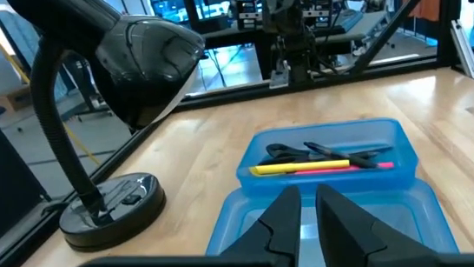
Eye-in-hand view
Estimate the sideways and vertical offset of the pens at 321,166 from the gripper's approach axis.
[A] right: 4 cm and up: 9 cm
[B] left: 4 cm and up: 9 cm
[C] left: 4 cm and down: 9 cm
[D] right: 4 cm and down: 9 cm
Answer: [D] right: 4 cm and down: 9 cm
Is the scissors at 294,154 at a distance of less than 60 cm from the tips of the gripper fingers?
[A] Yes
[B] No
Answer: [A] Yes
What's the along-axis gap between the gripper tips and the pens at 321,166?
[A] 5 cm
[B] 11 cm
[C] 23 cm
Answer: [C] 23 cm
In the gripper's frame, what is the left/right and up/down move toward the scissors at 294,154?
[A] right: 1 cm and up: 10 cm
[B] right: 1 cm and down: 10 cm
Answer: [B] right: 1 cm and down: 10 cm
